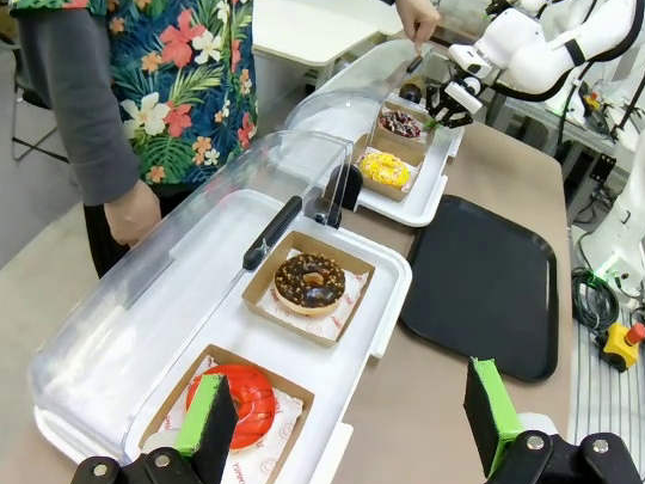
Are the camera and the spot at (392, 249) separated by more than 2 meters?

no

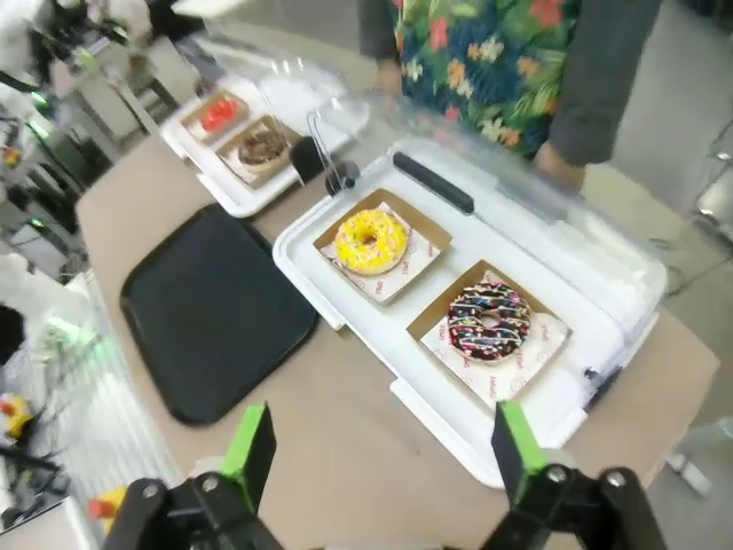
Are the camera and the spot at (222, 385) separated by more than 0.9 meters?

no

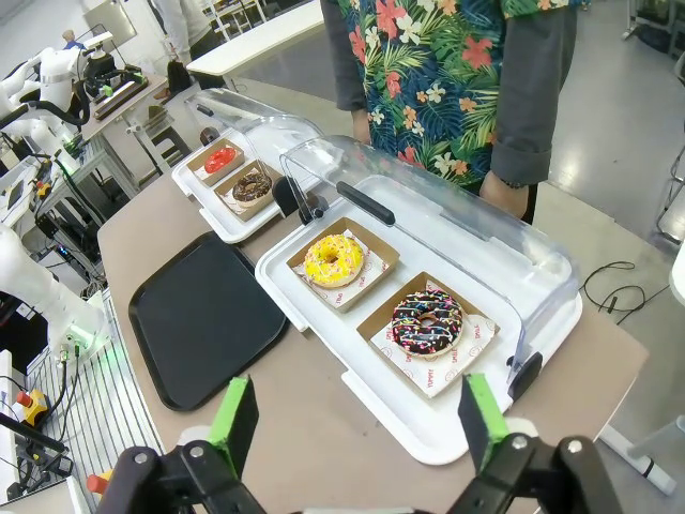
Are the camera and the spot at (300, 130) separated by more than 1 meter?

no

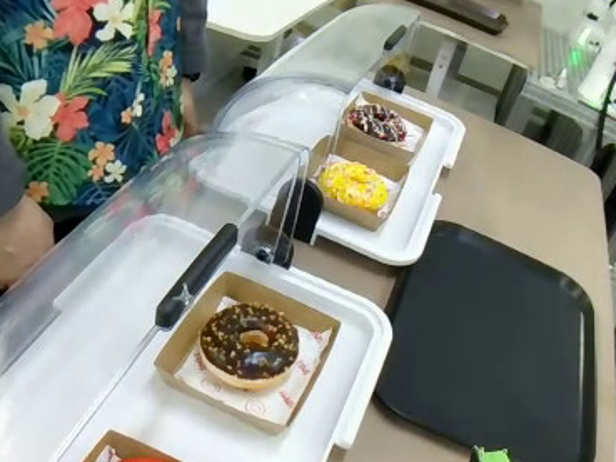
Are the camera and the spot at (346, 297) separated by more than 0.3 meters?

yes

